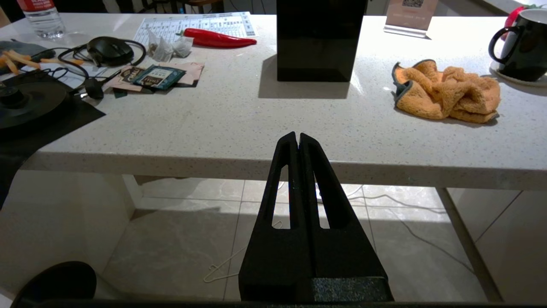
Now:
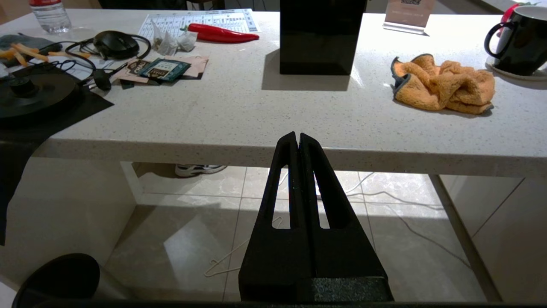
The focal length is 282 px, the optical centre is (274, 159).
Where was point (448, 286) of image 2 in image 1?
[450, 292]
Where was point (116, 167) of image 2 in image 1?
[114, 172]
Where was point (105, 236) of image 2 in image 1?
[103, 241]
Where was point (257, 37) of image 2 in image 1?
[254, 42]
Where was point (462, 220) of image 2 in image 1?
[465, 225]
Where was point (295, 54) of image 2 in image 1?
[293, 59]
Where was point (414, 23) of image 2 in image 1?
[415, 26]
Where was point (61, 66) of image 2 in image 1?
[53, 74]
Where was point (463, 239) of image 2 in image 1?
[466, 244]
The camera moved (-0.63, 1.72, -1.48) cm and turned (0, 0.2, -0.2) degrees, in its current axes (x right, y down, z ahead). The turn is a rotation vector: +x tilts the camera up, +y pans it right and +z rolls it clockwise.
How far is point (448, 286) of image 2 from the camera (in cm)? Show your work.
Same point in image 1: (450, 292)
Lens distortion: small
Corrected for the turn = (450, 292) rotated by (0, -0.2, 0.2) degrees = (448, 292)
Disparity in y = 292 − 286 = 6 px, too small to triangulate
Estimated depth ≈ 109.3 cm
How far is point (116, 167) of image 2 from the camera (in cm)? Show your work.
Same point in image 1: (114, 172)
Lens distortion: small
Corrected for the turn = (114, 172) rotated by (0, -0.2, 0.2) degrees = (113, 171)
Disparity in y = 171 − 167 = 4 px, too small to triangulate
Estimated depth ≈ 120.6 cm
